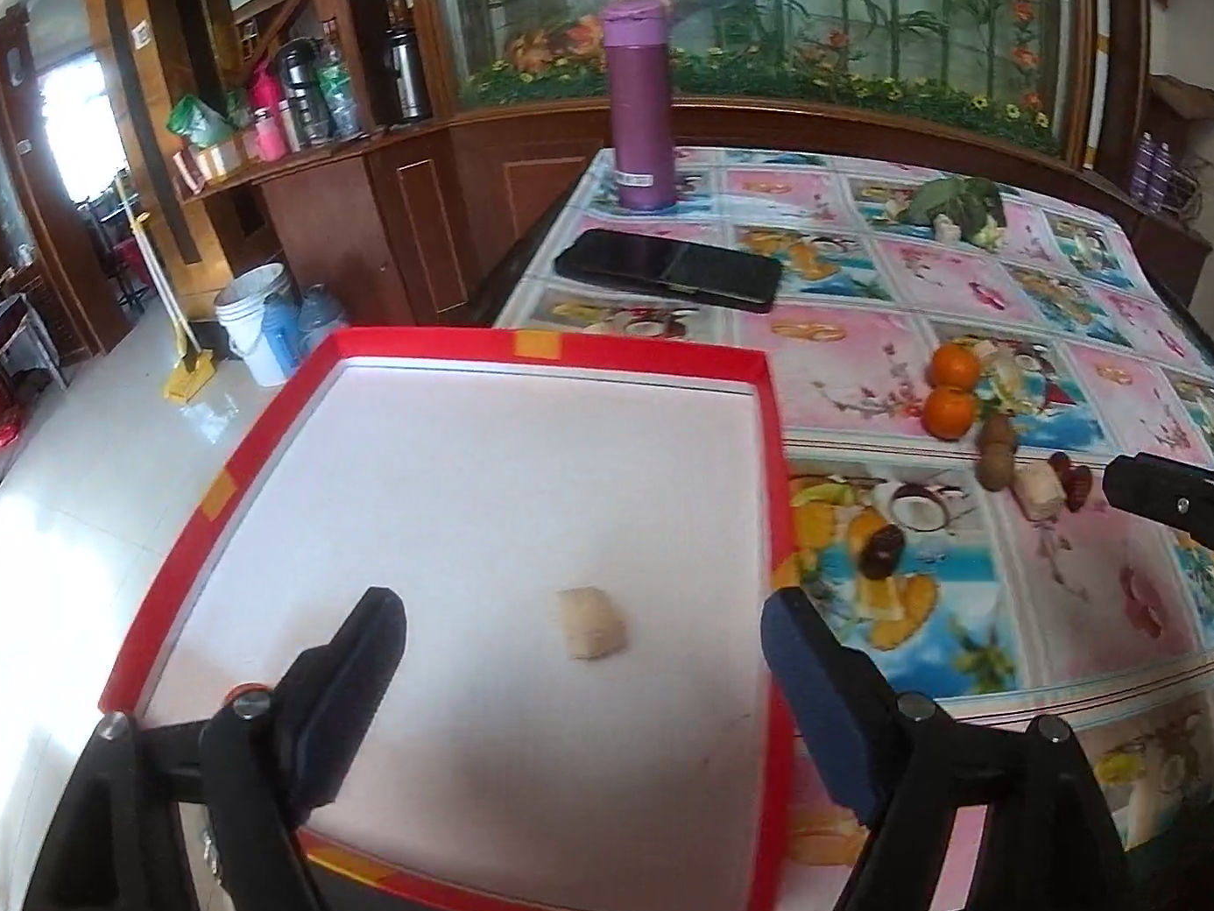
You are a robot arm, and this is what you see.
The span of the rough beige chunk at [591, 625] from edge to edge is 2.2 cm.
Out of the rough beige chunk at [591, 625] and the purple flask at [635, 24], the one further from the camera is the purple flask.
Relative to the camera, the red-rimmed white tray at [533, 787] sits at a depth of 15.5 cm.
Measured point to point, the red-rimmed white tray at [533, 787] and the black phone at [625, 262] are 35.4 cm apart.
